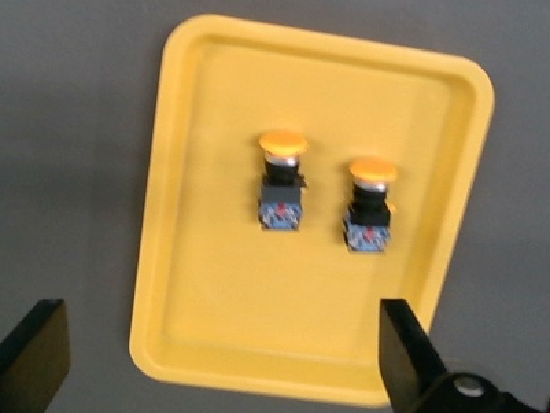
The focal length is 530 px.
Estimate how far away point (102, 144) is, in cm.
46.0
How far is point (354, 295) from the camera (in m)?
0.500
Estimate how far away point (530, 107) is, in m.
0.457
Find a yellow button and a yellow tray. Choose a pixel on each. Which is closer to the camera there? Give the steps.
Yellow button: at (281, 143), depth ~ 43.3 cm
Yellow tray: at (248, 308), depth ~ 50.2 cm
Compare the depths: 43.3 < 50.2
Answer: yellow button
